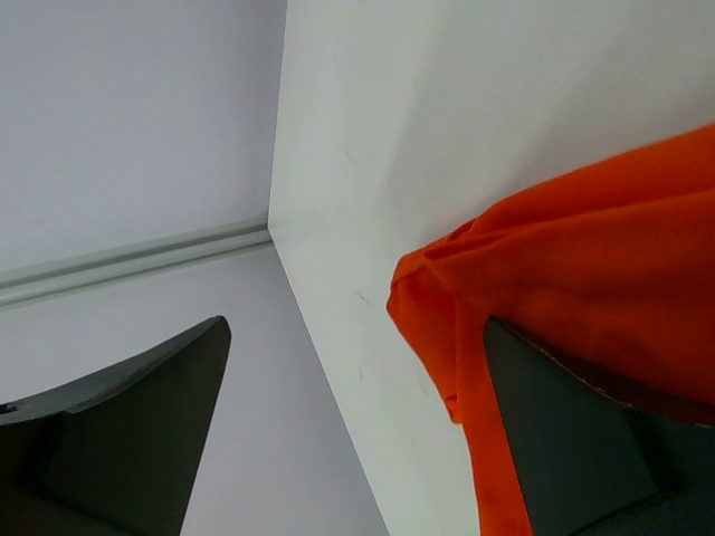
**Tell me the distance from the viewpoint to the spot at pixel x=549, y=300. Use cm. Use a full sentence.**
Looking through the camera, the spot at pixel x=549, y=300 is about 12.0cm away.

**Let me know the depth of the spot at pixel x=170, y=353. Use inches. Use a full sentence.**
In camera coordinates, the spot at pixel x=170, y=353 has a depth of 4.2in.

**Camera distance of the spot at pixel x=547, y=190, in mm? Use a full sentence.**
The spot at pixel x=547, y=190 has a depth from the camera of 118mm.

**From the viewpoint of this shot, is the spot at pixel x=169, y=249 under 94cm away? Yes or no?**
yes

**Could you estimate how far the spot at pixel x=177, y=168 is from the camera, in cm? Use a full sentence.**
The spot at pixel x=177, y=168 lies at roughly 39.9cm from the camera.

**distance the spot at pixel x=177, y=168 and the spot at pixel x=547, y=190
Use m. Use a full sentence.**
Taking depth into account, the spot at pixel x=177, y=168 and the spot at pixel x=547, y=190 are 0.364m apart.

